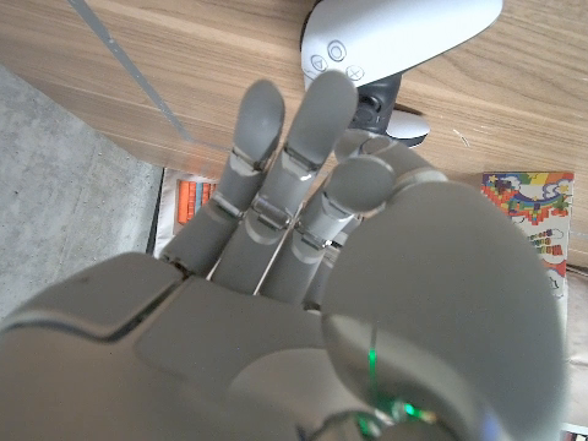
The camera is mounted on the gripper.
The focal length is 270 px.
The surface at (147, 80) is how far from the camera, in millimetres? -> Its depth is about 334 mm.
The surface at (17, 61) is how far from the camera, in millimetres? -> Its depth is about 371 mm.
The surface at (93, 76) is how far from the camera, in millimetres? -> Its depth is about 359 mm.
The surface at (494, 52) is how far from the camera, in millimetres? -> Its depth is about 181 mm.
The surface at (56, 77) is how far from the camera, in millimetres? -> Its depth is about 389 mm.
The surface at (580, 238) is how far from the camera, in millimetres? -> Its depth is about 482 mm.
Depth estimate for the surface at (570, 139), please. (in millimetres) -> Its depth is about 242 mm.
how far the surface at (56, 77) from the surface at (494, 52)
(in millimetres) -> Best guess: 506 mm.
